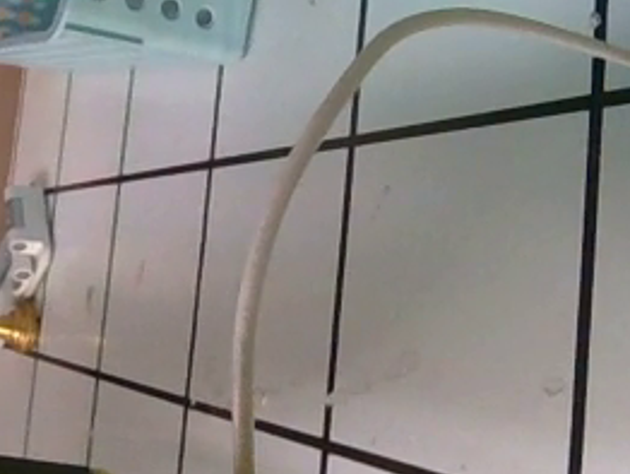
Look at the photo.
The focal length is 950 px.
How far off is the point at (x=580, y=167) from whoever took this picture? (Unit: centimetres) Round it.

about 24 centimetres

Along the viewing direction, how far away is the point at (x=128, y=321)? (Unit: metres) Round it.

about 0.45 metres

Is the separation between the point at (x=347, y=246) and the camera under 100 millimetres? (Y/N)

N

